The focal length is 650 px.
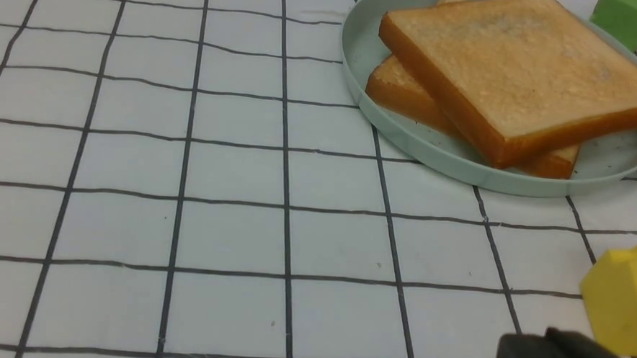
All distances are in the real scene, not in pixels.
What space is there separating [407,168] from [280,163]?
0.06 metres

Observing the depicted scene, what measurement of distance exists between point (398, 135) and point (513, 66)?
0.231 feet

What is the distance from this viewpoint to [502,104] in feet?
1.05

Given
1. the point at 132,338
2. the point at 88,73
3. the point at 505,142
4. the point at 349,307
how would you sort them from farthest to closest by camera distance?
the point at 88,73 → the point at 505,142 → the point at 349,307 → the point at 132,338

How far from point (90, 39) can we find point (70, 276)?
16.2 centimetres

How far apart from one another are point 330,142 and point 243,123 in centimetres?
4.5

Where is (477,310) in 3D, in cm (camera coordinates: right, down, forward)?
(6.6, 5.5, 27.1)

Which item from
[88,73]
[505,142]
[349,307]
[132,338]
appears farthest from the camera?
[88,73]

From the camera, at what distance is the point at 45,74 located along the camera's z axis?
0.33m

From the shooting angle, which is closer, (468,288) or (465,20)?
(468,288)

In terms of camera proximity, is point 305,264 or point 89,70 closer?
point 305,264

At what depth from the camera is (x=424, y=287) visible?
0.902 feet

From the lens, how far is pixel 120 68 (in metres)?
0.35

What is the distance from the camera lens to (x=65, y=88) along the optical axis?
32.7 centimetres

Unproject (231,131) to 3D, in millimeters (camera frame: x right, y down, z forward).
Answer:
(-43, -24, 325)

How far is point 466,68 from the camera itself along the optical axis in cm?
33.6

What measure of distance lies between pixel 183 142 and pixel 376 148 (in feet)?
0.32

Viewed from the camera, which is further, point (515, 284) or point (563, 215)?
point (563, 215)

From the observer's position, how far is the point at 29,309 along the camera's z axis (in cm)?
23.5

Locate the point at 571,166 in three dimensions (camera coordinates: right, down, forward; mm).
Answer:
(124, -6, 326)

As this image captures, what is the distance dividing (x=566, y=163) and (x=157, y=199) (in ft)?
0.65

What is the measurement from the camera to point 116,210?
10.85 inches

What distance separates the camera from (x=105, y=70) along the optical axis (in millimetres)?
341
